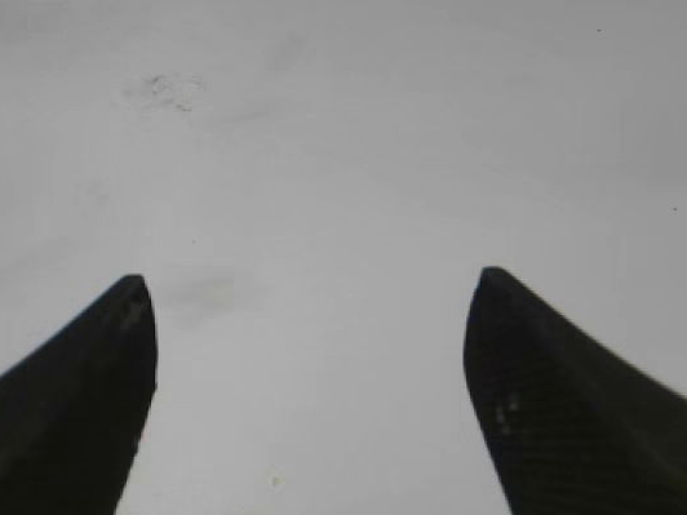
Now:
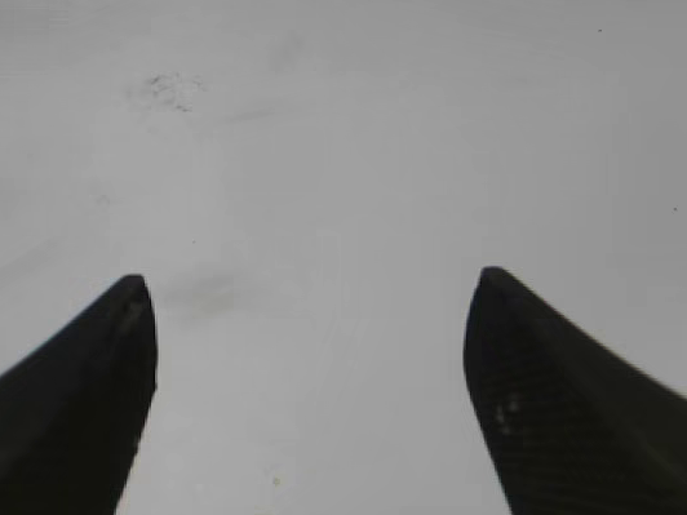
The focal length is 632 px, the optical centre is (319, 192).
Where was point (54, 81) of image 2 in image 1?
[53, 81]
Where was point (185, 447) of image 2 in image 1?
[184, 447]
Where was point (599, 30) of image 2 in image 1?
[598, 29]
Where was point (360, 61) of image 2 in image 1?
[359, 60]
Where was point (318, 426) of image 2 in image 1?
[316, 426]
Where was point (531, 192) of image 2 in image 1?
[529, 192]
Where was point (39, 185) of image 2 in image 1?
[38, 185]
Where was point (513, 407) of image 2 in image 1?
on the gripper
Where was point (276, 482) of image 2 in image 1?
[275, 481]
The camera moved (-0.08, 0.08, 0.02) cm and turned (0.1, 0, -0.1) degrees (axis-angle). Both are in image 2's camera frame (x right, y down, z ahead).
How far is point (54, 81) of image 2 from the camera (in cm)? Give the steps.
Match in image 1: (53, 81)
Lens distortion: small
Corrected for the turn = (53, 81) rotated by (-0.1, 0, 0.1) degrees = (53, 82)
Disparity in x = 53 - 54 = -1 px, too small to triangulate
Depth: about 49.8 cm
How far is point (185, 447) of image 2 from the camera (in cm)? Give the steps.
Match in image 1: (184, 447)
Lens distortion: small
Corrected for the turn = (184, 447) rotated by (-0.1, 0, 0.1) degrees = (183, 448)
Disparity in x = 183 - 185 = -2 px, too small to triangulate
Depth: about 32.5 cm
